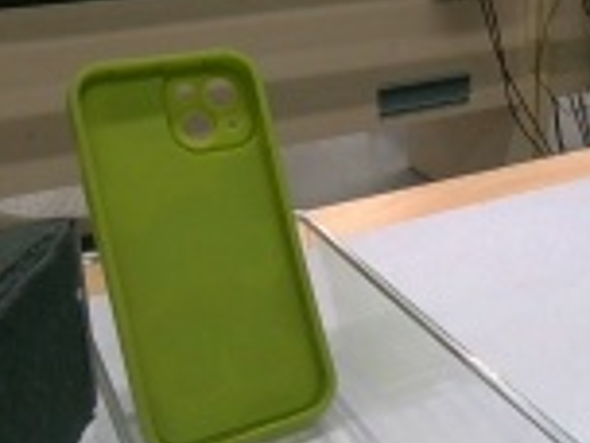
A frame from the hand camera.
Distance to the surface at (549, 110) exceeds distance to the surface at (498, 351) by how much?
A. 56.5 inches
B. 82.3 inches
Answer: A. 56.5 inches
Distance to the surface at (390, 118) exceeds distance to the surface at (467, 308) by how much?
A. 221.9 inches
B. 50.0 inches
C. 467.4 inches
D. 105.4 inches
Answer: B. 50.0 inches
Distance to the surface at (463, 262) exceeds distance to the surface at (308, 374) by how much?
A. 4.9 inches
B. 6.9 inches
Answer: A. 4.9 inches
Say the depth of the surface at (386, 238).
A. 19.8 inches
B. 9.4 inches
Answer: A. 19.8 inches
